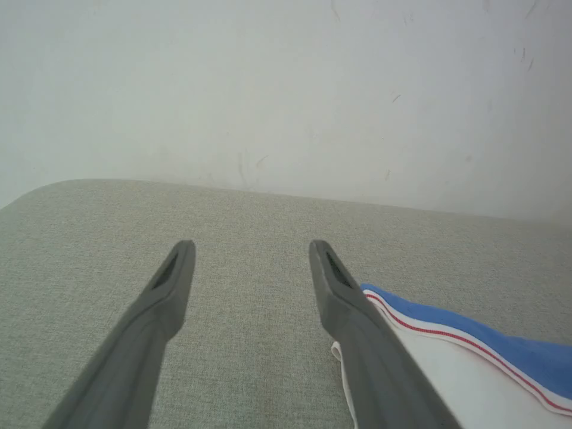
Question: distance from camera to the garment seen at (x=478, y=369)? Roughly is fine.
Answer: 19 cm

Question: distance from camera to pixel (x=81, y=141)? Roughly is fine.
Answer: 53 cm

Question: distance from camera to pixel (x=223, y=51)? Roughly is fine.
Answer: 44 cm

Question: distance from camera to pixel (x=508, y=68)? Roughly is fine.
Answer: 44 cm

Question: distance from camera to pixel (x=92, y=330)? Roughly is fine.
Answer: 20 cm

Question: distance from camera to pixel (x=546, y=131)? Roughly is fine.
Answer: 50 cm

